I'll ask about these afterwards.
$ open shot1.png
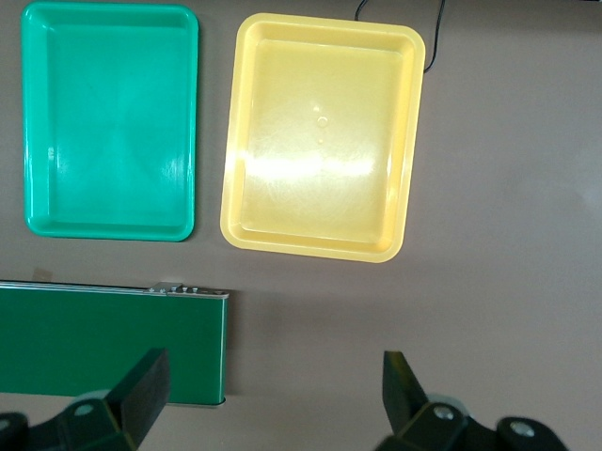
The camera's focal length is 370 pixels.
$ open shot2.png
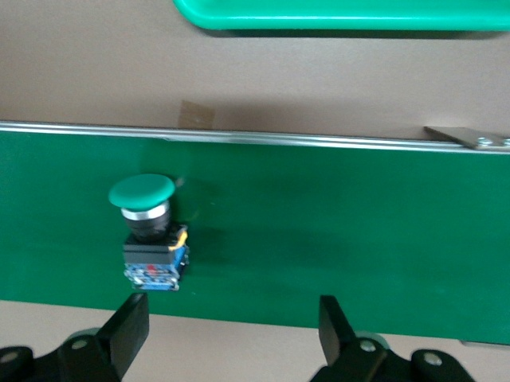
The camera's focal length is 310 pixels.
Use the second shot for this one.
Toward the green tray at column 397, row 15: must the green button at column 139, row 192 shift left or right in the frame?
right
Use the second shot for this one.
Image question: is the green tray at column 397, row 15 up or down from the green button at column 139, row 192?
up
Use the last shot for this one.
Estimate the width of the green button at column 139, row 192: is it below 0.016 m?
no
